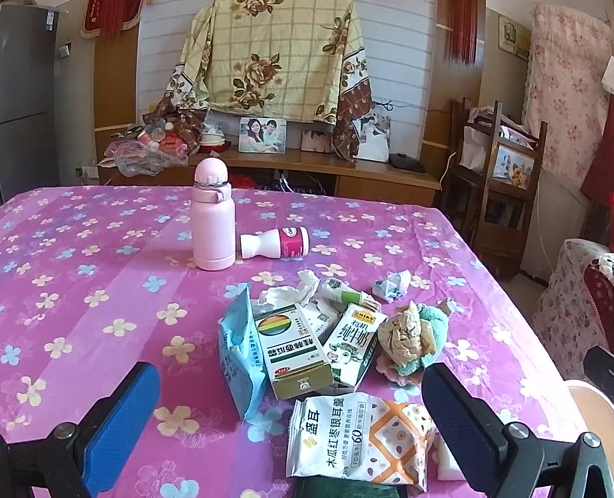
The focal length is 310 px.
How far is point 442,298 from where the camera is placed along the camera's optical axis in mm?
454

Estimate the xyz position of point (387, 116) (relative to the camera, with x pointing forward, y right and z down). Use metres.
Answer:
(1.641, 0.470, -0.778)

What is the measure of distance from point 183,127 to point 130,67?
657mm

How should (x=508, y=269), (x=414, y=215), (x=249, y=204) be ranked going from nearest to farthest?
(x=249, y=204), (x=414, y=215), (x=508, y=269)

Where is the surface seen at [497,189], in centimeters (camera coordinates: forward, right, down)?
(132.9, 96.4, -32.2)

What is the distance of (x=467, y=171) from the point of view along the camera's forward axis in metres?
1.473

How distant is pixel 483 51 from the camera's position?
1.399m

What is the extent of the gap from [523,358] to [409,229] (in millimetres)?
421

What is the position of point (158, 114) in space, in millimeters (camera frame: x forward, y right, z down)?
(1398, -775, -736)

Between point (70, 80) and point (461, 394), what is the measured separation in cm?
242.1

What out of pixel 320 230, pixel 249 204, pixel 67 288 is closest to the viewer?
pixel 67 288

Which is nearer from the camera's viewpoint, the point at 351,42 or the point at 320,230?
the point at 320,230

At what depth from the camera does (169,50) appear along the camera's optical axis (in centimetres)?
140.5

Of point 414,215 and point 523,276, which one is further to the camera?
point 523,276

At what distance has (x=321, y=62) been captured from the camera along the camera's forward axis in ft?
4.588

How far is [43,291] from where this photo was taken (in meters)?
0.353

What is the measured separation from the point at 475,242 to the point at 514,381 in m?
1.235

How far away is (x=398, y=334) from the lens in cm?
27.7

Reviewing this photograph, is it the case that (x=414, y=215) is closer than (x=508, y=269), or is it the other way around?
(x=414, y=215)

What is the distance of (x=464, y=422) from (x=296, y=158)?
61.94 inches

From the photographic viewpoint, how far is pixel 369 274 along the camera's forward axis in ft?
1.629

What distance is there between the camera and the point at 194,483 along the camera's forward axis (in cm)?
17.8

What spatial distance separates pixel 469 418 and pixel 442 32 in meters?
2.042
